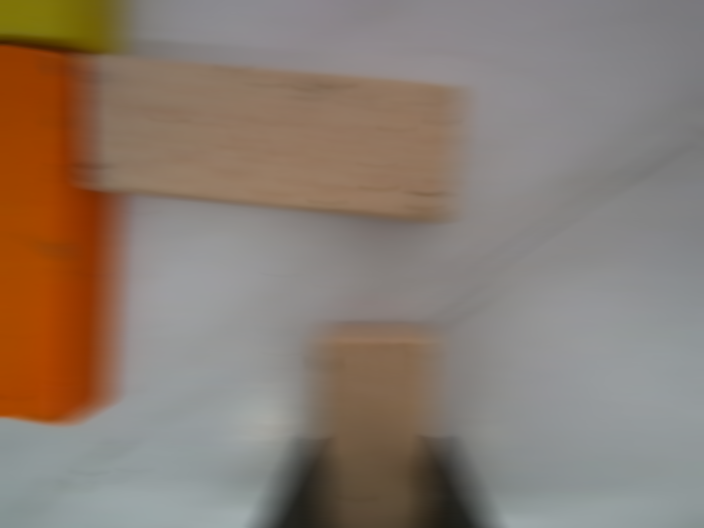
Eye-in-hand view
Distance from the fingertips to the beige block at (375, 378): three centimetres.
